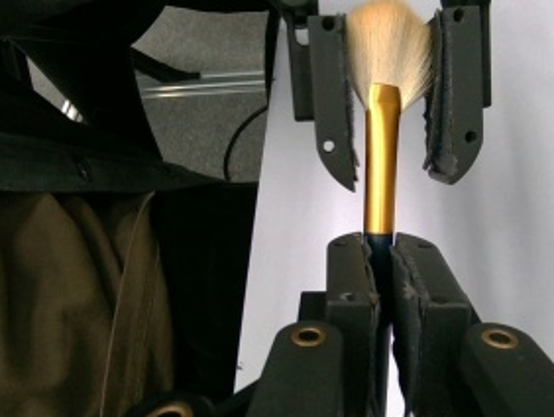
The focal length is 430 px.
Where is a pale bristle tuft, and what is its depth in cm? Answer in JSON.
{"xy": [389, 34], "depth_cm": 8.9}
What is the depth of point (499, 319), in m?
0.21
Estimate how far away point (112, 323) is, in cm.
31.4
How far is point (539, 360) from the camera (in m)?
0.06
